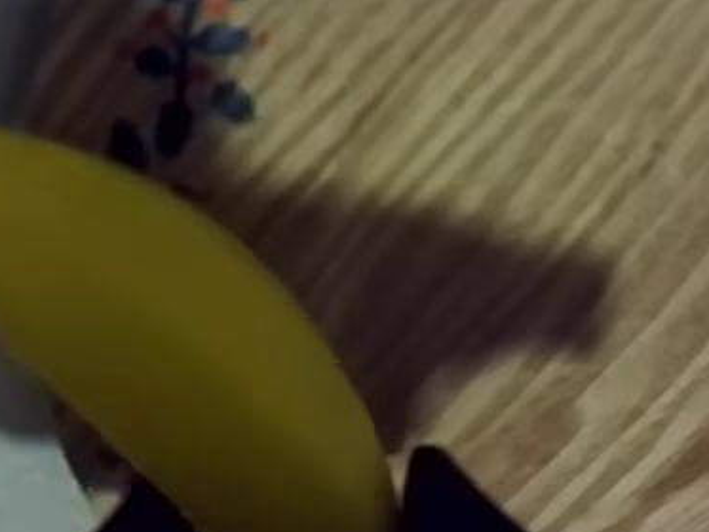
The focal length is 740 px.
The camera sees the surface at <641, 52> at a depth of 11.7 centimetres.
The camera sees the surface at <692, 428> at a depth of 15.8 centimetres.
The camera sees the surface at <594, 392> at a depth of 14.9 centimetres.
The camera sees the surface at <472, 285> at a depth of 13.3 centimetres.
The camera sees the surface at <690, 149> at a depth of 12.7 centimetres.
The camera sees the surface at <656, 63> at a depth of 11.9 centimetres.
